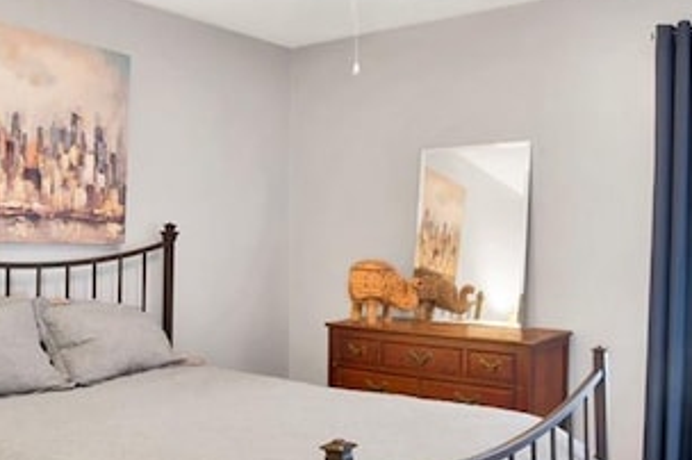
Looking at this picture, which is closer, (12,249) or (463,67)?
(12,249)

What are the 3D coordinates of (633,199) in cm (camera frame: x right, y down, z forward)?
(136, -15, 412)

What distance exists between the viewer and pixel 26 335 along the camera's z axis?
3183 millimetres

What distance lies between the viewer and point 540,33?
4.41 metres

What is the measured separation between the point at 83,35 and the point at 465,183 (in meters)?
2.18

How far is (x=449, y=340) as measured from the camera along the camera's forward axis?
13.2 feet

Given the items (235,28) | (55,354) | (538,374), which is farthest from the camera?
(235,28)

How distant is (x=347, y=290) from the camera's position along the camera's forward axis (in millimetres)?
5064

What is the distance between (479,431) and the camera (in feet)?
8.88

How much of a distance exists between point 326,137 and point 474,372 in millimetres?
1898

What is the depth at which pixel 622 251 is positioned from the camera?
4.15 metres

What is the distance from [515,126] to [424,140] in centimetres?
54

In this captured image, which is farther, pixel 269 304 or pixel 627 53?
pixel 269 304

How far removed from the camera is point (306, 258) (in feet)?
17.3

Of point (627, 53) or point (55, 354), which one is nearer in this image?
point (55, 354)

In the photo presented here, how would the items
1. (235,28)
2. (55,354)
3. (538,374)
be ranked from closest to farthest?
(55,354) < (538,374) < (235,28)

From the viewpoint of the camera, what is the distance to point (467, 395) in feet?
13.0

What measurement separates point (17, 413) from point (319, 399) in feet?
3.65

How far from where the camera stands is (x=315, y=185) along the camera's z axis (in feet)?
17.2

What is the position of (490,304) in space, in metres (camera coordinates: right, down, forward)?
(0.75, 0.39, 4.46)

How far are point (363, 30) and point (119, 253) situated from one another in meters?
2.00

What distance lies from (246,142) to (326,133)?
0.53m

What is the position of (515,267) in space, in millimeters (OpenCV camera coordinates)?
(869, 196, 4403)
